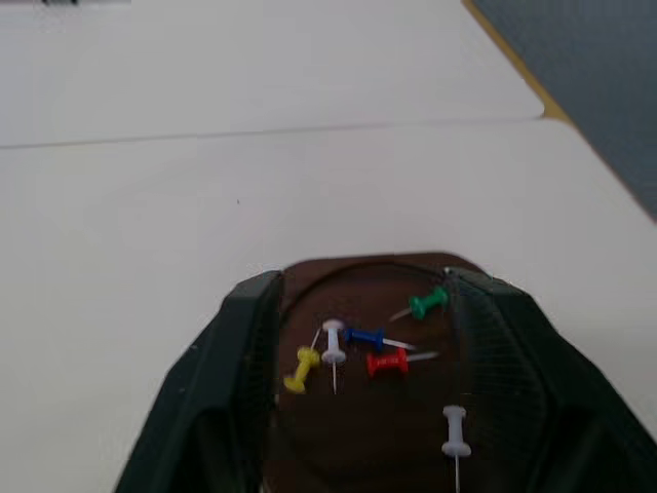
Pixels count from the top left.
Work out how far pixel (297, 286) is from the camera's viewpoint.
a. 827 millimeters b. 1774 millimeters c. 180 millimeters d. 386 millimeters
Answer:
c. 180 millimeters
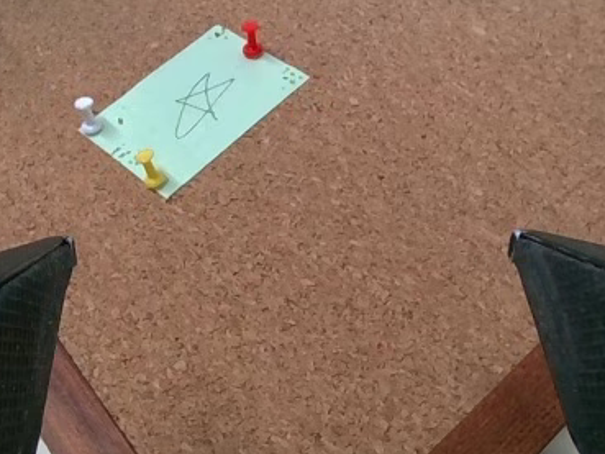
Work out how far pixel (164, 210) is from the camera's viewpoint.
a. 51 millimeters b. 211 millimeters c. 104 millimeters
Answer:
b. 211 millimeters
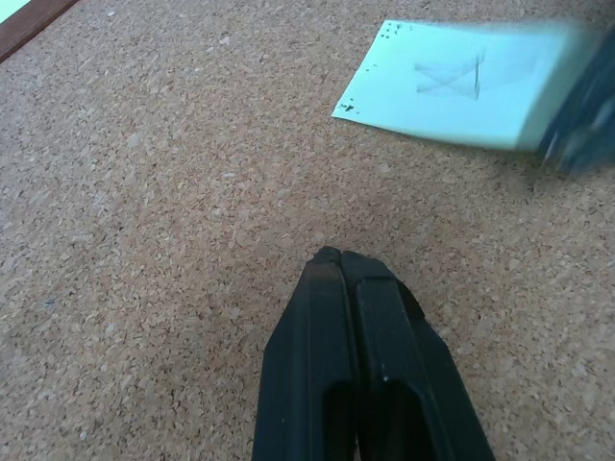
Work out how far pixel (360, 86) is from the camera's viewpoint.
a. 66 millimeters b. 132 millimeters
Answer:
b. 132 millimeters
